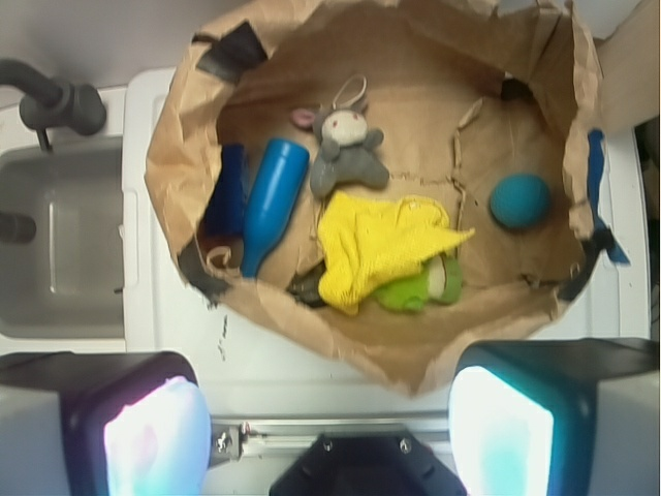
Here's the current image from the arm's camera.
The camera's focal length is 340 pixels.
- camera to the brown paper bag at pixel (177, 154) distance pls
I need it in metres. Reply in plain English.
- In this image, the depth of the brown paper bag at pixel (177, 154) is roughly 0.179 m.
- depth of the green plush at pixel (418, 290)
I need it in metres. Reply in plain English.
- Measured from the camera, the green plush at pixel (418, 290) is 0.232 m away.
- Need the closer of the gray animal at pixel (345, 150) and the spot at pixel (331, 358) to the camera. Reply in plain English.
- For the gray animal at pixel (345, 150) versus the spot at pixel (331, 358), closer to the camera is the spot at pixel (331, 358).
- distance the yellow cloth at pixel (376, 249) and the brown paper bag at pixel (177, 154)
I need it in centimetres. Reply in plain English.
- Straight-line distance, the yellow cloth at pixel (376, 249) to the brown paper bag at pixel (177, 154): 12.8 cm.
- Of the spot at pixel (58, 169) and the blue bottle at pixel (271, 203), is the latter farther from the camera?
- No.
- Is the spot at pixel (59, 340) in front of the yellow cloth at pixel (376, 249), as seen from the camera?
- No.
